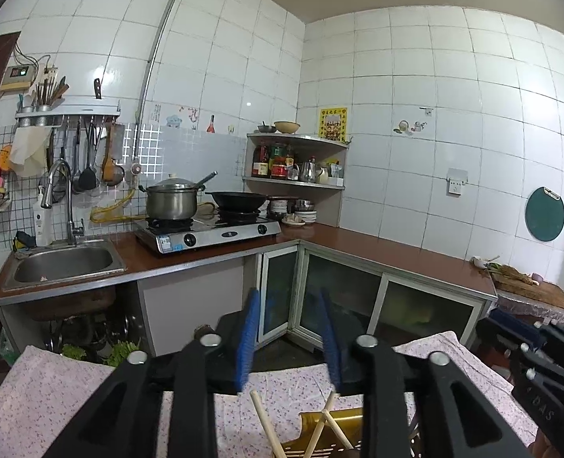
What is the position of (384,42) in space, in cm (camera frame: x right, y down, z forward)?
(81.0, -150.8, 141.9)

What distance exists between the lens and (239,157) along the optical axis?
171.5 cm

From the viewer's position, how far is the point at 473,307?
0.803 meters

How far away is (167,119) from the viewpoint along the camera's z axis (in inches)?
48.19

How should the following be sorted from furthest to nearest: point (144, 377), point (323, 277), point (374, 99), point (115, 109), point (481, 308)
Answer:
point (374, 99)
point (323, 277)
point (115, 109)
point (481, 308)
point (144, 377)

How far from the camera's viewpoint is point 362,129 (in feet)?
5.529

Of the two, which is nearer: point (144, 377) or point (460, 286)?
point (144, 377)

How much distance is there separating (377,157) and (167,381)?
71.88 inches

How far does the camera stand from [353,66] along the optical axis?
64.44 inches

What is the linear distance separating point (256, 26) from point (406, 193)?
1.749 metres

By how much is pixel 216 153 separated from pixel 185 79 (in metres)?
0.560

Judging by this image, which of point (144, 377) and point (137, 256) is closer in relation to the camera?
point (144, 377)

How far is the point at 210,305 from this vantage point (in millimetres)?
1111

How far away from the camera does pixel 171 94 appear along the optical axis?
3.920ft

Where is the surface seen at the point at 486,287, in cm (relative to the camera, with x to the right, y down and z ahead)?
(96.6, 26.6, 83.1)

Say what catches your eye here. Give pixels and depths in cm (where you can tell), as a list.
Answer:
- floral cloth (69, 395)
- counter (366, 252): 127.4 cm

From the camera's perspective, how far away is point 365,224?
1757 millimetres

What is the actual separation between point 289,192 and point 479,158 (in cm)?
149.7
